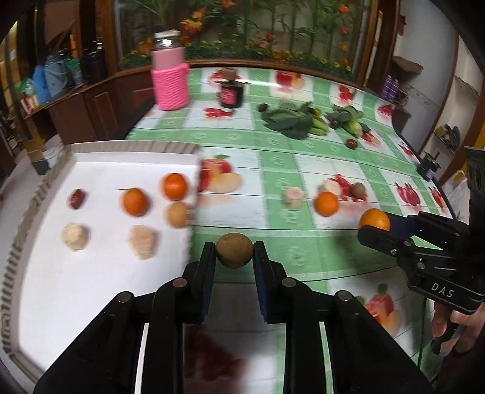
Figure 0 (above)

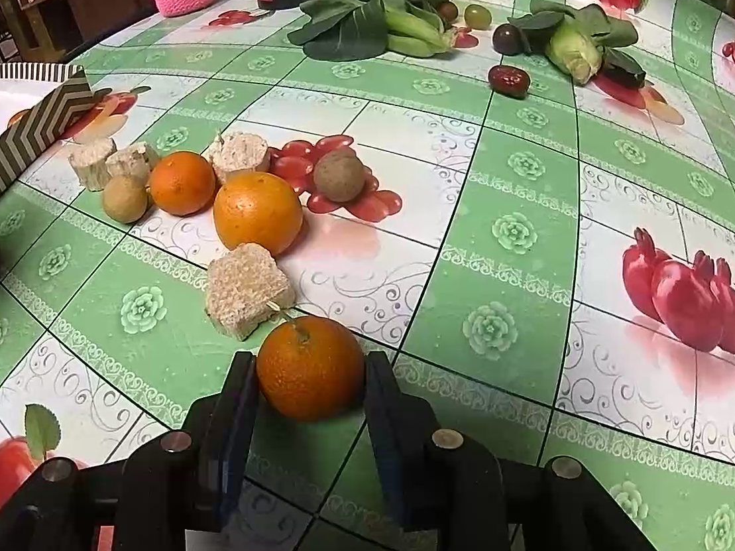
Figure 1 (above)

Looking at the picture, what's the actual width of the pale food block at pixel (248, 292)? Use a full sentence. The physical width of the pale food block at pixel (248, 292) comes out to 2.8 cm.
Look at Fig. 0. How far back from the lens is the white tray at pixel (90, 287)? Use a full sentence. The camera is separated from the white tray at pixel (90, 287) by 12.7 cm.
